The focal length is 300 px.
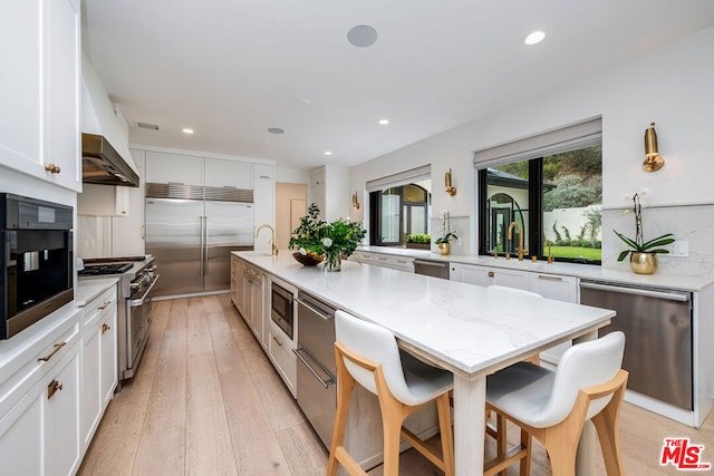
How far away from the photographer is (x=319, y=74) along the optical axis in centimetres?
269

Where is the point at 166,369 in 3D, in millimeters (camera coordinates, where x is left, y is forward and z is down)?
(1629, 2537, 1127)

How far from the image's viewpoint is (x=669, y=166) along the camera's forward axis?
7.34 ft

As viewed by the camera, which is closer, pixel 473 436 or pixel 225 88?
pixel 473 436

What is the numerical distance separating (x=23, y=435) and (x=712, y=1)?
400 centimetres

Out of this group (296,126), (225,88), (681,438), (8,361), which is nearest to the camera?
(8,361)

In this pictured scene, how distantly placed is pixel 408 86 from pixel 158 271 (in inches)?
189

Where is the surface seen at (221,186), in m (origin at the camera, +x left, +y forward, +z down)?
(2.50, 5.46, -0.95)

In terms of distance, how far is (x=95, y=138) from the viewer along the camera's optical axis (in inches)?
71.6

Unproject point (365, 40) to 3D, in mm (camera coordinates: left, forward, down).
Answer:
(-62, 2213, -1475)

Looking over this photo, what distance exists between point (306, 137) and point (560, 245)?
3.61m

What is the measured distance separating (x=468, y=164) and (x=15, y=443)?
13.7 feet

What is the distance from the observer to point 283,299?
84.4 inches

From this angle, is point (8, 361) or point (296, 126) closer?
point (8, 361)

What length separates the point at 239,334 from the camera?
3.36 metres

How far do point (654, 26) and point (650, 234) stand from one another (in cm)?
149

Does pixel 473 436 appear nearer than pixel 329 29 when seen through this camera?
Yes

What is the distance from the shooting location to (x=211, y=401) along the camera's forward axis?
2.08 m

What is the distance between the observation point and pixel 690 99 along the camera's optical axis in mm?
2154

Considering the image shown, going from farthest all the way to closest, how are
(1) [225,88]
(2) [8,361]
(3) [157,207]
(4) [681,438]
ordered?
(3) [157,207]
(1) [225,88]
(4) [681,438]
(2) [8,361]

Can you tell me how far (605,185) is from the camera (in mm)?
2607

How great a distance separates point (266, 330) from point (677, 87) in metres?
3.76

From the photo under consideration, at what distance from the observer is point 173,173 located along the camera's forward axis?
5.09m
